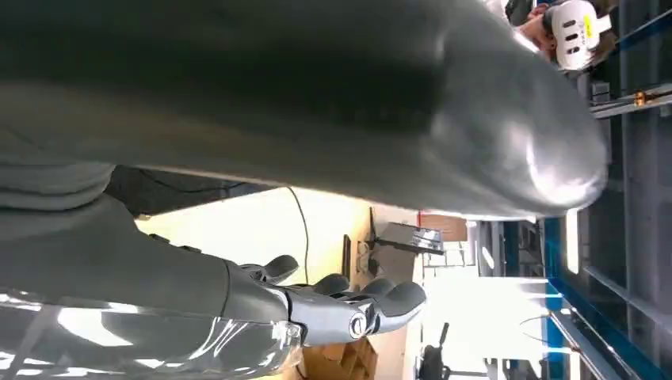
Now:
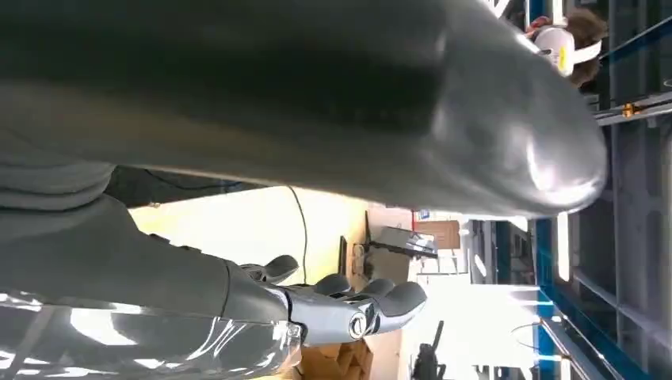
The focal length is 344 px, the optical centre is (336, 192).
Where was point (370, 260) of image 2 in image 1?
[375, 257]
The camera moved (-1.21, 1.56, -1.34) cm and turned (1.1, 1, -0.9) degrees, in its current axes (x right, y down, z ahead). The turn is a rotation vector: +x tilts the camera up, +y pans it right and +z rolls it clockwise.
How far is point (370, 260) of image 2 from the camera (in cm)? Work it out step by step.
Same point in image 1: (375, 257)
Lens distortion: small
Without the rotation = (375, 257) rotated by (-1.1, -1, 0.9) degrees = (368, 264)
Shift in y = 264 − 260 = 4 px, too small to triangulate
Depth by eye ≈ 145.6 cm
